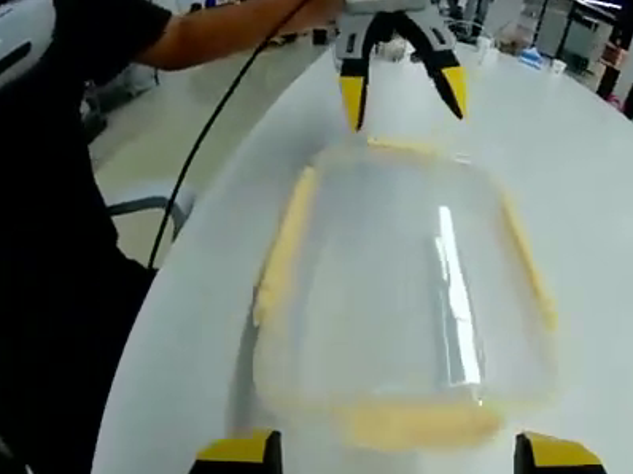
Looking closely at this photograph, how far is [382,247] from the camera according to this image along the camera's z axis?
271 mm

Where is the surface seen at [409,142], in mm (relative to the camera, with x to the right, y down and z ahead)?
(110, -121, 400)

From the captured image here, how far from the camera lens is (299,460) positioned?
15.8 cm

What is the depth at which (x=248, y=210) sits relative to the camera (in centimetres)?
31.0

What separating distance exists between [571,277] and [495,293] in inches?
3.68

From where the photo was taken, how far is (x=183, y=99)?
2.723 m

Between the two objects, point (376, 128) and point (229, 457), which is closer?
point (229, 457)

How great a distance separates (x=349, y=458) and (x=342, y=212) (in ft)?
0.675

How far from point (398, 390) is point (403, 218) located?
0.159 metres

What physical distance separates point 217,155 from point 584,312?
6.507 ft

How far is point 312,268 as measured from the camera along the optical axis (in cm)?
25.7

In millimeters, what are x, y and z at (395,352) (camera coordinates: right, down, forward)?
(50, 74, 204)

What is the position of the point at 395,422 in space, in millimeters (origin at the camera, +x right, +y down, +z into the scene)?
(42, 107, 170)

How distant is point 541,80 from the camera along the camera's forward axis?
0.776 m

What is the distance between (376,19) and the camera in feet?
0.849

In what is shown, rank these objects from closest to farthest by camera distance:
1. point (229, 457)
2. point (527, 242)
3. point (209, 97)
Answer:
point (229, 457)
point (527, 242)
point (209, 97)

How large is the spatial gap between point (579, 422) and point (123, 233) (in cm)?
179.7

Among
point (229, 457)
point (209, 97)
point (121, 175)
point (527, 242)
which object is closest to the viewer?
point (229, 457)

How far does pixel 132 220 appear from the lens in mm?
1570

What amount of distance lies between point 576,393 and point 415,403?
0.406 feet

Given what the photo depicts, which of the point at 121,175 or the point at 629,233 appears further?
the point at 121,175

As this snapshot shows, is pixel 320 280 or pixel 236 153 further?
pixel 236 153

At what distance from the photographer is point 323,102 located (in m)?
0.490
